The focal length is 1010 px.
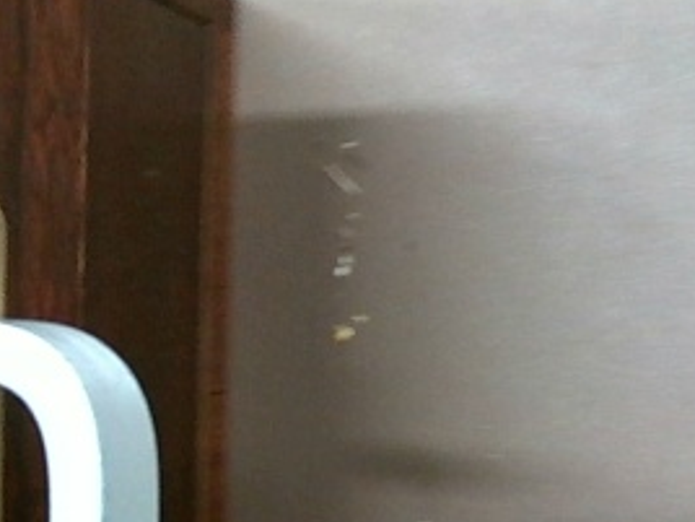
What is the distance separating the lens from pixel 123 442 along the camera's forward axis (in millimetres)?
128

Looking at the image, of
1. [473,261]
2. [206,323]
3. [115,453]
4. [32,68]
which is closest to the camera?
[115,453]

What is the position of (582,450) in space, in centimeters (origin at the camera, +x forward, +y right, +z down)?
(24.9, 6.0, 4.8)

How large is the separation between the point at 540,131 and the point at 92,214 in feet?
0.367

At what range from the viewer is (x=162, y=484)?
0.882 feet

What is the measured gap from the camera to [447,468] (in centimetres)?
26.3

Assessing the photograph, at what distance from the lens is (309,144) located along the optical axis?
11.21 inches

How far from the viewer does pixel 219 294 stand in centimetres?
28.8

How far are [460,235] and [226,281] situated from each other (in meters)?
0.069

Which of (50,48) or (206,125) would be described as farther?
(206,125)

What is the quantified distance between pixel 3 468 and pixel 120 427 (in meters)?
0.045

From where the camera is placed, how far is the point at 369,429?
0.896ft

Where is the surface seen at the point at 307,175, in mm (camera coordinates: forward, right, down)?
(285, -10, -23)

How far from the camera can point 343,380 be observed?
277mm

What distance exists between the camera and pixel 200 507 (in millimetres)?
283

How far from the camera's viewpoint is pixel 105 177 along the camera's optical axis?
0.251m

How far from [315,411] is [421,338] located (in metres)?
0.037

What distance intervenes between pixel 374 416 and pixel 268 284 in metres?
0.048

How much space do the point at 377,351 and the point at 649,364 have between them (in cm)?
7.3

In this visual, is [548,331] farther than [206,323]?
No

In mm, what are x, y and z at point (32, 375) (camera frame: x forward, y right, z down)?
(130, -39, 14)

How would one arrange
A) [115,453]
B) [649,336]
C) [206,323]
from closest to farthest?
[115,453], [649,336], [206,323]
